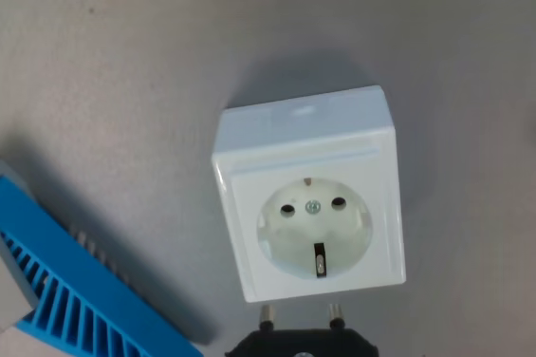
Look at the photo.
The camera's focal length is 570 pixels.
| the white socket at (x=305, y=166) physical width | 5.9 cm. |
